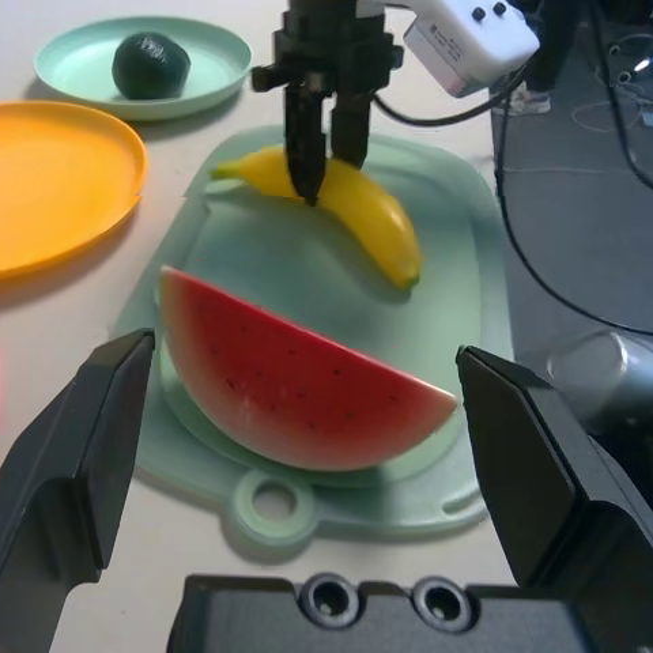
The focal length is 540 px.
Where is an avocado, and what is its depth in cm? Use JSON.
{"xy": [148, 64], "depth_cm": 45.6}
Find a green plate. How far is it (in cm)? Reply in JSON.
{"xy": [215, 61], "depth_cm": 53.1}
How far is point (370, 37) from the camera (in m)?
0.31
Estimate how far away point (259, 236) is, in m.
0.36
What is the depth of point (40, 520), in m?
0.08
